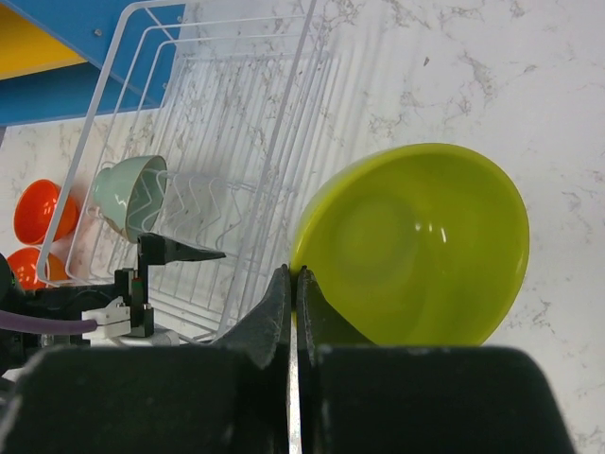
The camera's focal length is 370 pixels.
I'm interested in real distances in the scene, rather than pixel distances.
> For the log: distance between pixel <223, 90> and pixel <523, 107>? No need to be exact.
41 centimeters.
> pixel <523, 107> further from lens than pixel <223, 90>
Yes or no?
No.
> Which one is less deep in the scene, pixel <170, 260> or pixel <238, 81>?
Pixel <170, 260>.
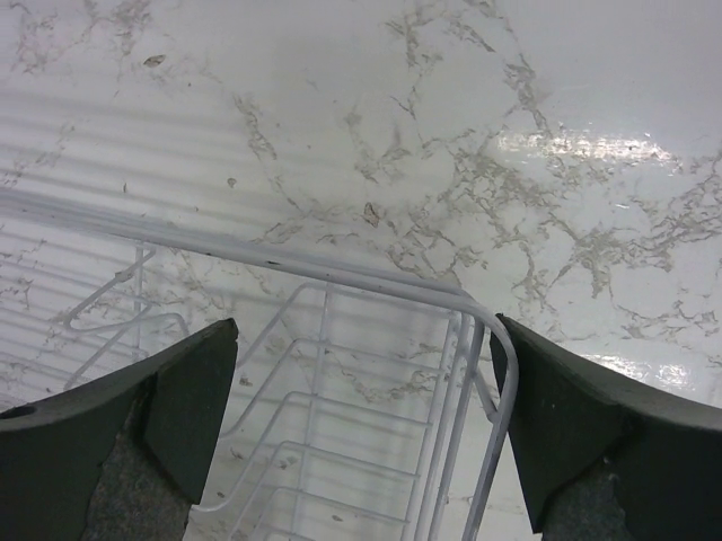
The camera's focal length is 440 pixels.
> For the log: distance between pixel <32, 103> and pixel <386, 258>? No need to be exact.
24 centimeters.
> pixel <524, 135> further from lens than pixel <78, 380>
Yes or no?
No.
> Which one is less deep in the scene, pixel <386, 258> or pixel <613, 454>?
Pixel <613, 454>.
